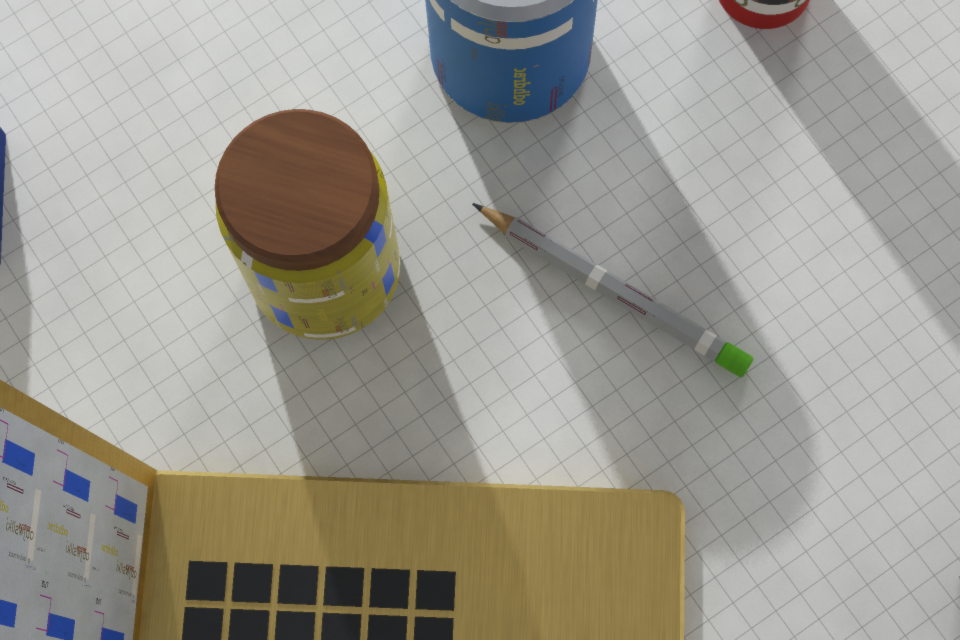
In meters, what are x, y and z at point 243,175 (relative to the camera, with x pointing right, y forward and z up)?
(-0.090, 0.618, 0.055)

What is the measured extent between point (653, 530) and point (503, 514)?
0.063 m

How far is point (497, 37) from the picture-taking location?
0.653 meters

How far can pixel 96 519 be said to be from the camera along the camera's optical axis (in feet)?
2.032

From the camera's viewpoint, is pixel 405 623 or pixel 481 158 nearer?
pixel 405 623

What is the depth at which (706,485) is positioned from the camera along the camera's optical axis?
693mm

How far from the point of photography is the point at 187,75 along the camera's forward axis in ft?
2.456

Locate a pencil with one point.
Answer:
[620, 292]

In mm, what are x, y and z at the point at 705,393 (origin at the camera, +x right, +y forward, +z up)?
(98, 704, -32)

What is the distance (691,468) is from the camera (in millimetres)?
695

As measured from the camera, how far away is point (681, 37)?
29.55 inches

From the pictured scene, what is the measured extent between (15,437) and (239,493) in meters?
0.149

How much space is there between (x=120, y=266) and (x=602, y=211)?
21.7cm

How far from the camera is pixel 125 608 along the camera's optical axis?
65.0 centimetres

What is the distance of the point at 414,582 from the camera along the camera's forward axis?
67.1cm

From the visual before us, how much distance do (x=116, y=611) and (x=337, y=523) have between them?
97 mm

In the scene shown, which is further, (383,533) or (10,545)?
(383,533)

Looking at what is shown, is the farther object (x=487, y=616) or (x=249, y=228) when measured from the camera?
(x=487, y=616)
